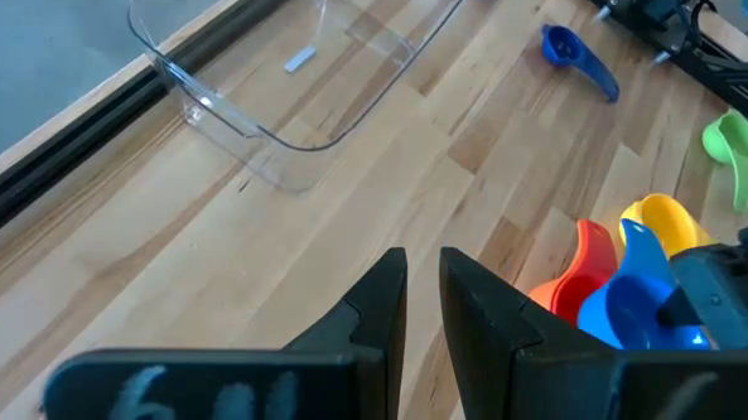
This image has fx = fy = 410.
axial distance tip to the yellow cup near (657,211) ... 12 in.
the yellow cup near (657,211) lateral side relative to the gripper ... Right.
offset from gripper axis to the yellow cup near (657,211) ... Right by 11 in / down by 4 in.
